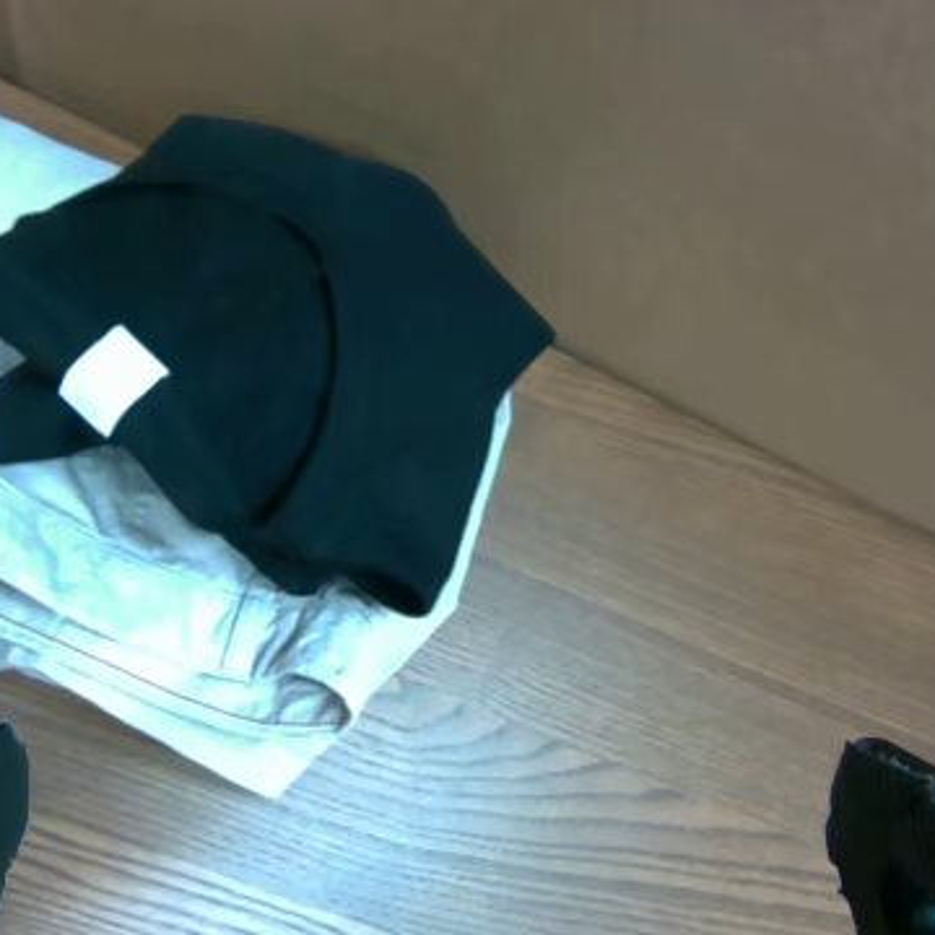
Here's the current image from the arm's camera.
**What forward advance puts the fingertips level with the small white tag (cm)? Digits only.**
22.7

**Should the end effector go left or right so it's aligned with the small white tag?**
left

